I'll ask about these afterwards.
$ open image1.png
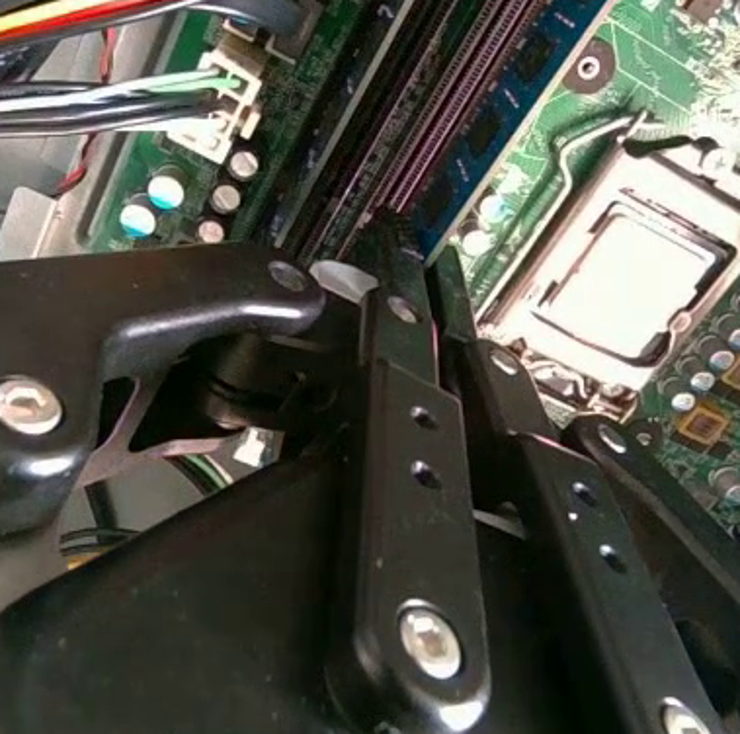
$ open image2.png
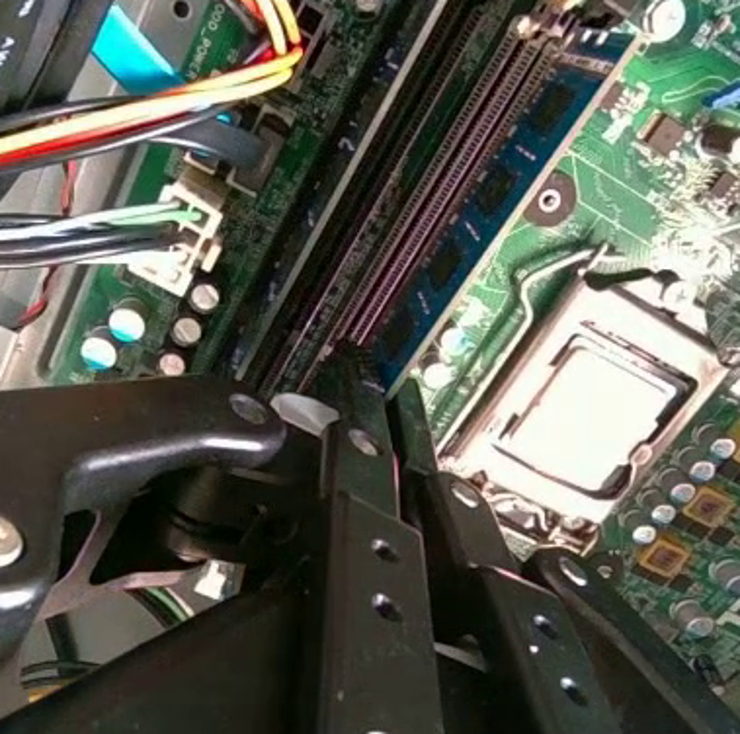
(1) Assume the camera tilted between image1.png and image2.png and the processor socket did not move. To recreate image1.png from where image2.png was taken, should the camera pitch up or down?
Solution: down
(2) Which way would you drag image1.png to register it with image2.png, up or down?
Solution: down
